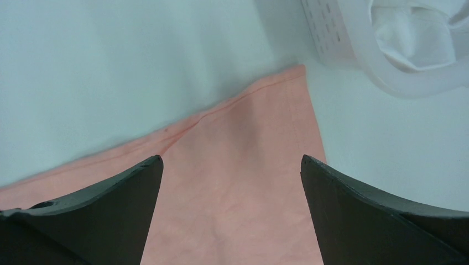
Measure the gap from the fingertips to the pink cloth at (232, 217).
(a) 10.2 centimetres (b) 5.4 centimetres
a
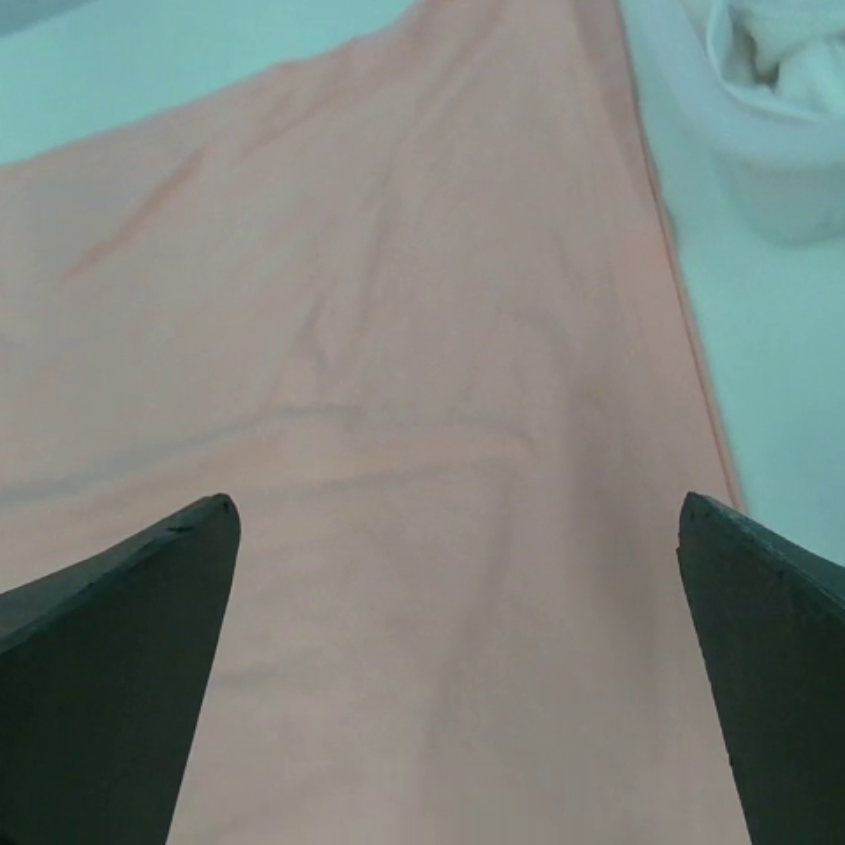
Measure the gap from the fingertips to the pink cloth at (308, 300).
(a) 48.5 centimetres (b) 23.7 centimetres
b
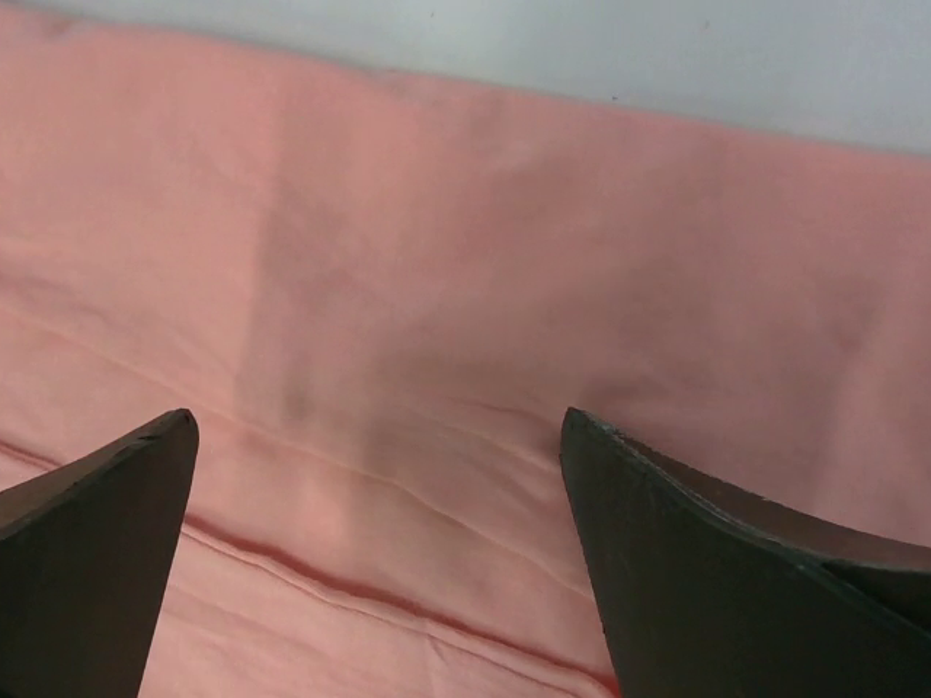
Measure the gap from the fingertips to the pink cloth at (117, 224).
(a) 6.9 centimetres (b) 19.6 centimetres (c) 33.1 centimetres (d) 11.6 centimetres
d
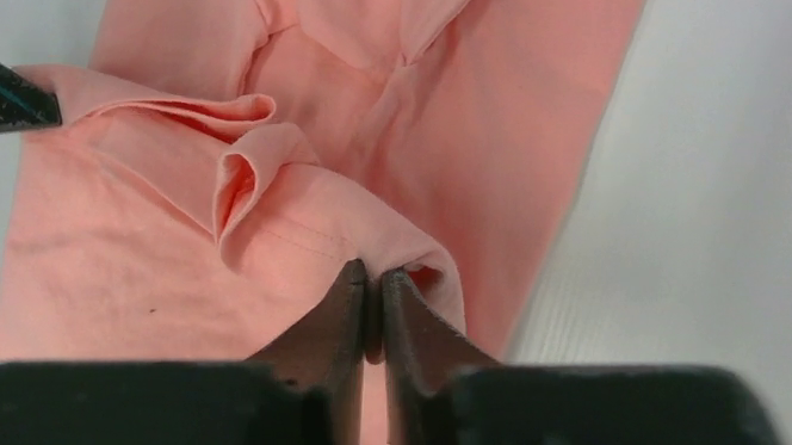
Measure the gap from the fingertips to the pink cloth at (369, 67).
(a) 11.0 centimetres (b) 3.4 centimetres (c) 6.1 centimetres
a
